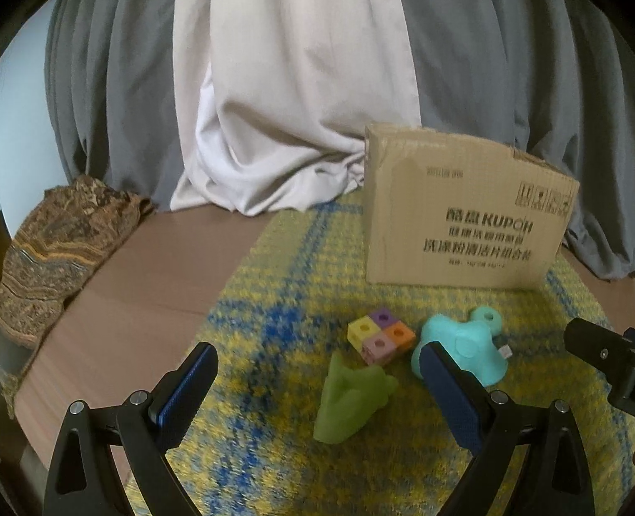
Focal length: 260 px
From the camera's point of view, which is nearer: the green toy seen at <346, 399> or the spot at pixel <509, 330>? Answer in JSON.
Answer:
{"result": "green toy seen at <346, 399>"}
Distance of the cardboard box seen at <463, 222> from the lens? Use centimeters. Answer in JSON.
Answer:
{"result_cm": 20.9}
Which one is more in the foreground, the spot at pixel <202, 294> or the spot at pixel <508, 232>? Answer in JSON.
Answer:
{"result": "spot at pixel <508, 232>"}
Is it the case that the yellow-and-blue mat seen at <279, 305> is closer to the camera than the colored cube block seen at <381, 337>? Answer in JSON.
Answer:
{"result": false}
Find which of the spot at pixel <226, 244> and the spot at pixel <463, 181> lies farther from the camera. Answer in JSON.
Answer:
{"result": "spot at pixel <226, 244>"}
distance from camera to the spot at pixel <485, 329>? Use centimeters. Answer in JSON.
Answer:
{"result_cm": 17.6}
Depth of the spot at pixel <190, 132> from the viewer? Use centimeters. Answer in JSON.
Answer:
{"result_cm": 45.0}
